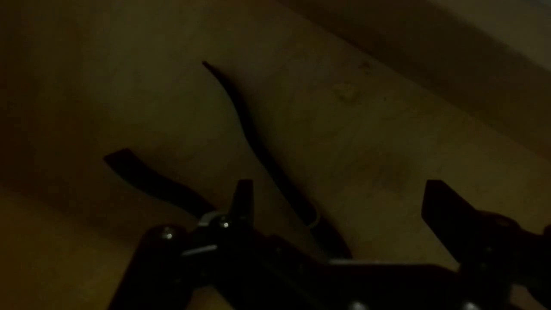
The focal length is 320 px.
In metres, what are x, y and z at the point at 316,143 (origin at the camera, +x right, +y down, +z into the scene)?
(0.021, -0.007, 0.175)

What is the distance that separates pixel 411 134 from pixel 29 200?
219mm

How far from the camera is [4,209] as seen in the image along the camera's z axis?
0.18 meters

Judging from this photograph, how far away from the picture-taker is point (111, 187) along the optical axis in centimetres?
18.0

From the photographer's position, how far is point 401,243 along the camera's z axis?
18.9 cm

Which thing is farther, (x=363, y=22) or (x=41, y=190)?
(x=41, y=190)

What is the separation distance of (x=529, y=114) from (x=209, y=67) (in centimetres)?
14.3

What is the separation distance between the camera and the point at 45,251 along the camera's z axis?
188 millimetres

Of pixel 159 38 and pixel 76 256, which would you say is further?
pixel 76 256

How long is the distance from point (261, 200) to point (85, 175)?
0.10m

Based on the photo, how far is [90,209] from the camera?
183 mm

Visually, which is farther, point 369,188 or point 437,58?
point 369,188

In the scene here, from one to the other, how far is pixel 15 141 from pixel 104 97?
0.06 metres

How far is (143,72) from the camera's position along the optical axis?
16.6cm

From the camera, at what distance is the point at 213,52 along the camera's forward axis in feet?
0.54

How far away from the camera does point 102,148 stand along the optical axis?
17.5 cm

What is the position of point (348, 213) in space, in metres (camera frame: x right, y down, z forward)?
(0.041, 0.033, 0.184)
